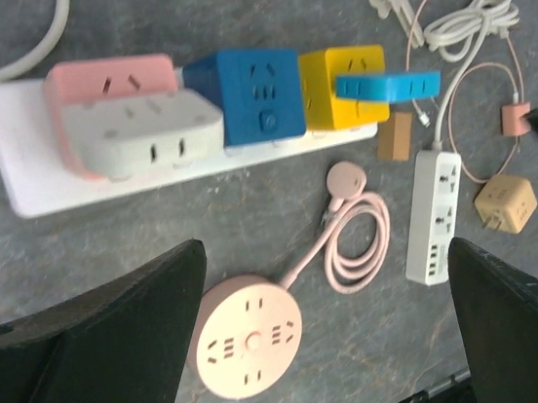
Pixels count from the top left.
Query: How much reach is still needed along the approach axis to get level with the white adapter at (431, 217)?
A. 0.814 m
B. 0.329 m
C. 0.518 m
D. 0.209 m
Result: D. 0.209 m
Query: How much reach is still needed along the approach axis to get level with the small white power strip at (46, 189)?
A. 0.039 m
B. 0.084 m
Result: B. 0.084 m
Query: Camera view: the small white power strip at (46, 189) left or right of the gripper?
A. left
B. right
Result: A. left
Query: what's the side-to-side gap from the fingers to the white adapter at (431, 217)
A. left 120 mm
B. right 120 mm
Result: B. right 120 mm
